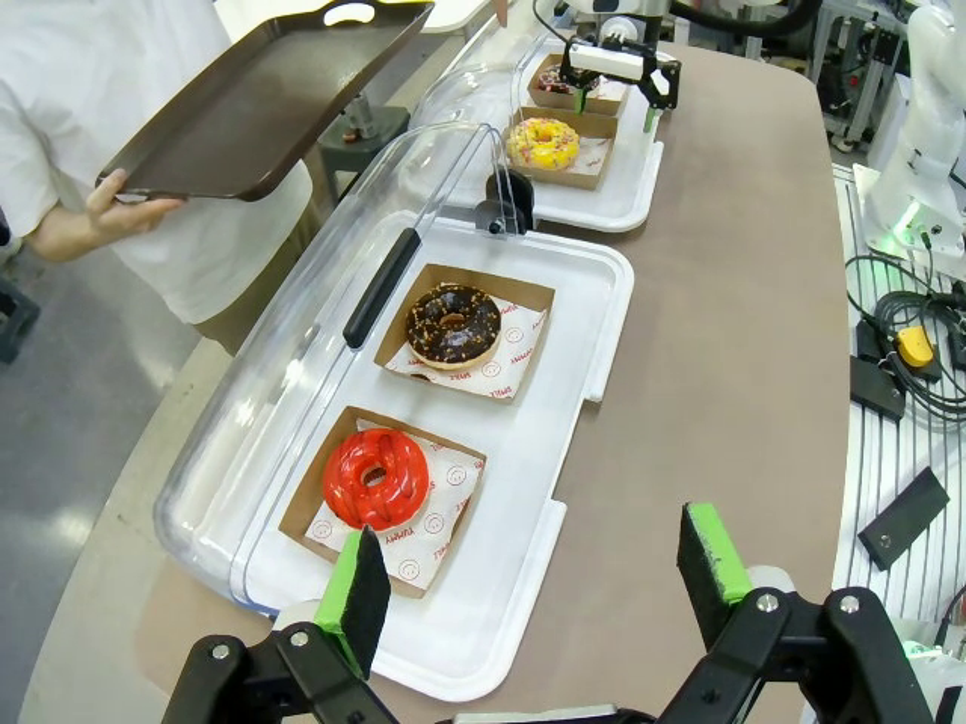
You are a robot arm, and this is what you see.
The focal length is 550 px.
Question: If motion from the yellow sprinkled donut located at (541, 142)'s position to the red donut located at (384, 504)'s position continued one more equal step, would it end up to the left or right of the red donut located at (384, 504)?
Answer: left

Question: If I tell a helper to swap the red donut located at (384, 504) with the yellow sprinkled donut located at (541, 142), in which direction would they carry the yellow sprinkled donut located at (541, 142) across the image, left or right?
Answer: left

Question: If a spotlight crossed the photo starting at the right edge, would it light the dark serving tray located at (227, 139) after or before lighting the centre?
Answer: after

